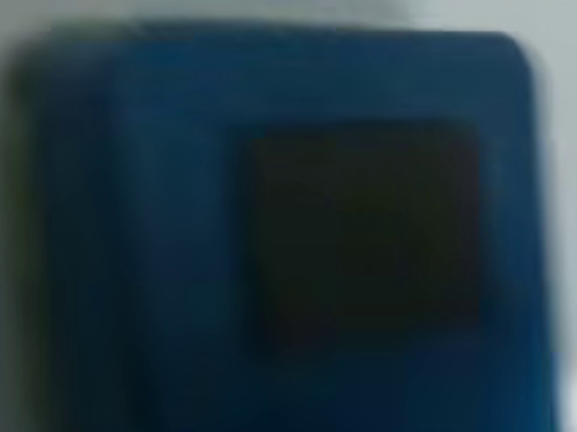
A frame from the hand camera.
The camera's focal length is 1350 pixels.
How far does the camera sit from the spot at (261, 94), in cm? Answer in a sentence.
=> It's about 12.7 cm away.
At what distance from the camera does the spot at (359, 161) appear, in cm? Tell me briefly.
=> 12.9 cm.
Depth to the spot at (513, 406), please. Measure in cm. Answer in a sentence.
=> It's roughly 13.5 cm from the lens.
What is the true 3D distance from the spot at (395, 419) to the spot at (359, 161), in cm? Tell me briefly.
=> Straight line: 2.5 cm.
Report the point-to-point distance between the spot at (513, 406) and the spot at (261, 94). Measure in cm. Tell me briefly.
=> About 4.0 cm apart.
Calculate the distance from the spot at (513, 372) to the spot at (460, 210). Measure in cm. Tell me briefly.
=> Approximately 1.7 cm.
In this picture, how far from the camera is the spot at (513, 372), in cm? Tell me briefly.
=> Around 13.4 cm.
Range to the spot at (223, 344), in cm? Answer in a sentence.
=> I'd say 12.6 cm.
